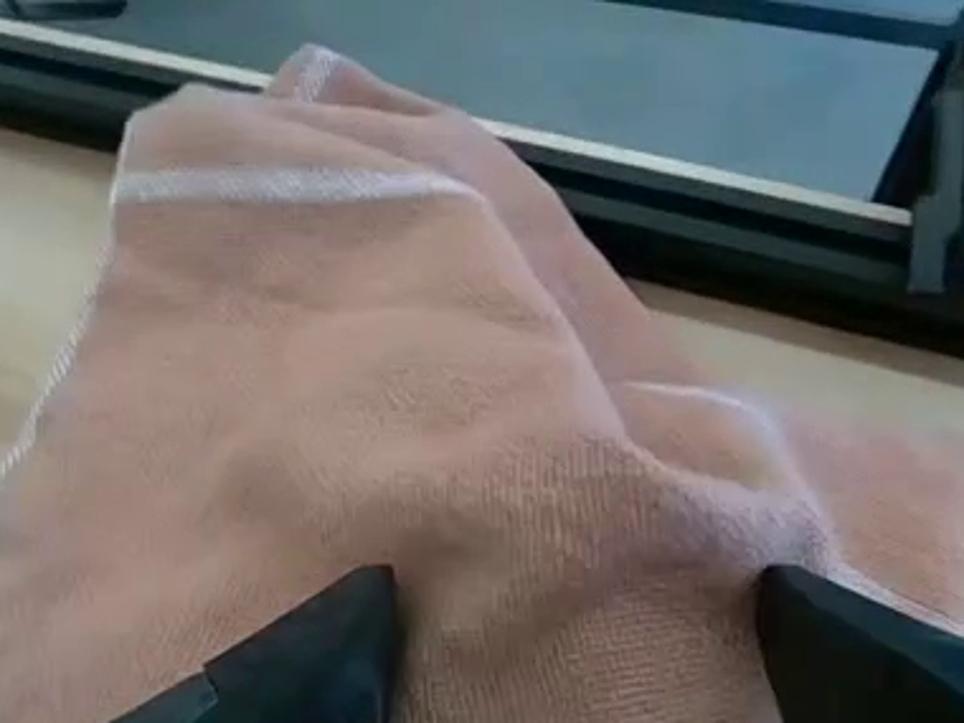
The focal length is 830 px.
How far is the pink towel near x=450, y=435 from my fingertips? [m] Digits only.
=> 0.030
